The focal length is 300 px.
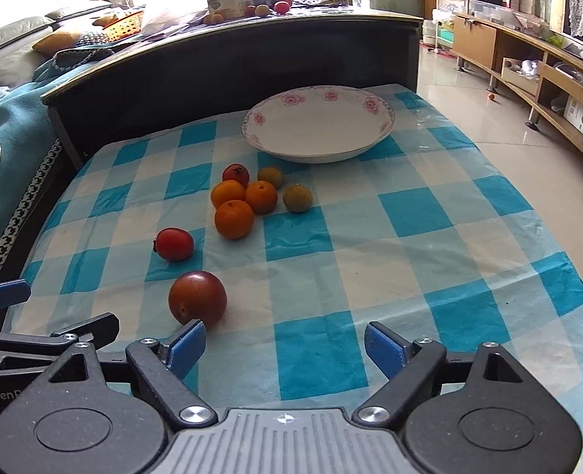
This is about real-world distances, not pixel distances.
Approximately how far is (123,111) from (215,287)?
40.0 centimetres

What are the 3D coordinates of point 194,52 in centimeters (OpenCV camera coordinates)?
(-13.7, -26.8, 36.5)

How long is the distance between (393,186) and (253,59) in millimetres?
278

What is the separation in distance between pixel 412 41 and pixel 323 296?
16.22 inches

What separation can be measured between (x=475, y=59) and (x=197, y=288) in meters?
1.812

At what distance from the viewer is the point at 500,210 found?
9.60 inches

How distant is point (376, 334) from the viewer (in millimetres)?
112

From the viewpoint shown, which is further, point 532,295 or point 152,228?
point 152,228

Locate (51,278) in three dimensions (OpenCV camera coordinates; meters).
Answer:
(-0.267, 0.042, 0.258)

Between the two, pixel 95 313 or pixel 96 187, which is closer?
pixel 95 313

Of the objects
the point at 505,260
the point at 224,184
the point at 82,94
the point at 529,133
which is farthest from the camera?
the point at 529,133

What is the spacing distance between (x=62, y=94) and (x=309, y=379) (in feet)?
1.814

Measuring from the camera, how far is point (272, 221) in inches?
10.83

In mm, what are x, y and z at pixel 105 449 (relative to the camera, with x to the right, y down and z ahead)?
(-33, 37, 36)

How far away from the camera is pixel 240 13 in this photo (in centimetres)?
57.8

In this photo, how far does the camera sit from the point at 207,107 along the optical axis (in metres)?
0.435

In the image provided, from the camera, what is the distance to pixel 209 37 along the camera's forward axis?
1.143ft

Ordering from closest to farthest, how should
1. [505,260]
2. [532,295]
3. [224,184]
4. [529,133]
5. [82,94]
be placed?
[532,295] → [505,260] → [224,184] → [82,94] → [529,133]

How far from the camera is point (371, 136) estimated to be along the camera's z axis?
0.328 m

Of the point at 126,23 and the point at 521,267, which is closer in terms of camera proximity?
the point at 521,267

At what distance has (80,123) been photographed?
420 mm

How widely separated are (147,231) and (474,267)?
0.307 metres

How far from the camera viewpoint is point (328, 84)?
427 millimetres
